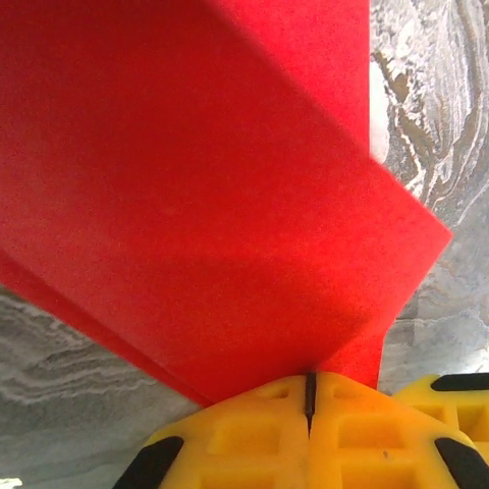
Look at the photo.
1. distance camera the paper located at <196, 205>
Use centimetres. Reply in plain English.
It's about 5.7 centimetres away.
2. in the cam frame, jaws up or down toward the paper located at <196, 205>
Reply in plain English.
Go up to aim at the paper located at <196, 205>.
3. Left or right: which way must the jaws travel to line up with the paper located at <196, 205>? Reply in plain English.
Hmm, left.
